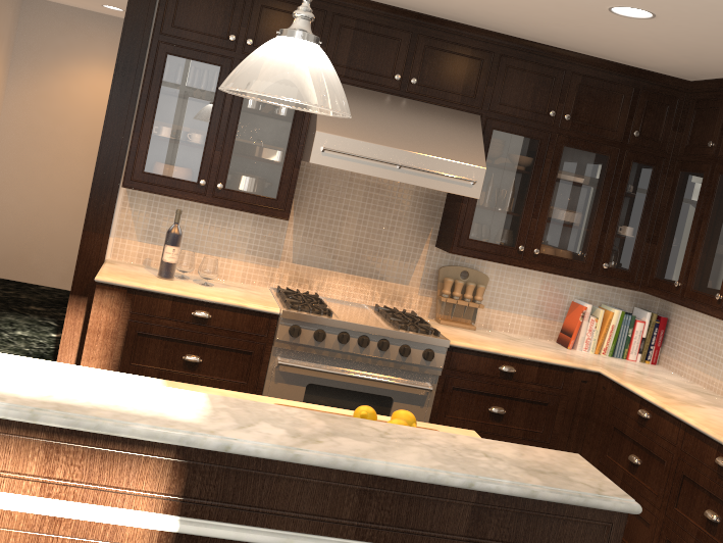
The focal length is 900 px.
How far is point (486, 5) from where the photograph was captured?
4293 mm

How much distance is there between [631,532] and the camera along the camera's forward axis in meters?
4.50

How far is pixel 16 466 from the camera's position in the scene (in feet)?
6.01

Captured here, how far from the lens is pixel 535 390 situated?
4.98 metres

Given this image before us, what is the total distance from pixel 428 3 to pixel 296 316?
173cm

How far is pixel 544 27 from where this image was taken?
4.52 meters

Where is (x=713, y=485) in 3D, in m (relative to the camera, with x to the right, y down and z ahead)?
(1.50, 0.91, 3.95)

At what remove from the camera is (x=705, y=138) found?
5.01 m

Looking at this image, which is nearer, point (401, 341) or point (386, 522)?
point (386, 522)

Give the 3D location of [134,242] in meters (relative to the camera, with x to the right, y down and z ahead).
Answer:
(-1.28, -0.16, 5.03)

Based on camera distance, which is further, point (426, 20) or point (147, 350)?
point (426, 20)

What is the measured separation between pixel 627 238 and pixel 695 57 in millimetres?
1187

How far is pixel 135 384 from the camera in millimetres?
2115

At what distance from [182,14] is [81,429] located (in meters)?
3.27

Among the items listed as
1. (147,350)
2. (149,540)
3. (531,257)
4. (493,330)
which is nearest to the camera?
(149,540)

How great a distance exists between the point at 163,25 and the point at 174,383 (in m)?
2.42

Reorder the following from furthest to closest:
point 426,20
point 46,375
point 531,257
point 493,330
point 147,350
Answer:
point 493,330, point 531,257, point 426,20, point 147,350, point 46,375

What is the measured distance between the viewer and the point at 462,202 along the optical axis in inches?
199

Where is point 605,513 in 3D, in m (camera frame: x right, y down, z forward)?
(0.55, 0.55, 2.10)

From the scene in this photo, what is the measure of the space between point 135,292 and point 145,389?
2.48 meters

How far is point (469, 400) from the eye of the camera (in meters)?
4.93

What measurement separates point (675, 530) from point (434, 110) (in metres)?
2.40

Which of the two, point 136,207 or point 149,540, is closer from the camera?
point 149,540
